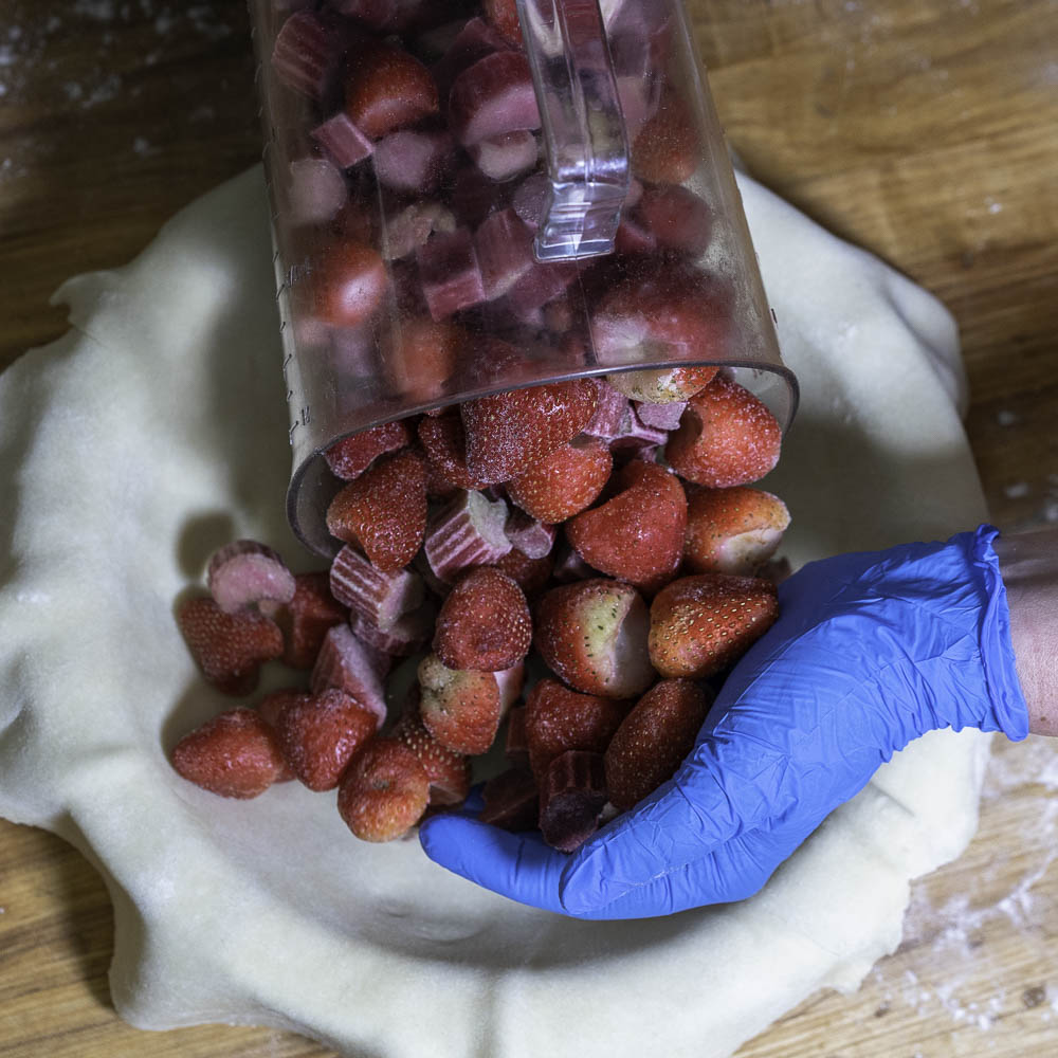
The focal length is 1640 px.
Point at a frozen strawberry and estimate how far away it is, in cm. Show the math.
Location: (523, 426)
Edges: (467, 454), (595, 391)
Size in the image = sqrt((595 - 467)**2 + (454 - 391)**2) = 143 px
Physical size ~ 4.0 cm
Depth = focal length * physical size / size in the image = 1640 * 4.0 / 143 = 45.9 cm
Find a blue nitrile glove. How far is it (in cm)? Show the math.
Location: (784, 737)
Edges: (526, 903), (1004, 589)
Size in the image = sqrt((1004 - 526)**2 + (903 - 589)**2) = 572 px
Physical size ~ 16.5 cm
Depth = focal length * physical size / size in the image = 1640 * 16.5 / 572 = 47.3 cm
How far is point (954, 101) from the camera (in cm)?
60.9
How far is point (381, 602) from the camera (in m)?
0.504
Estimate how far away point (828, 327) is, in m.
0.533
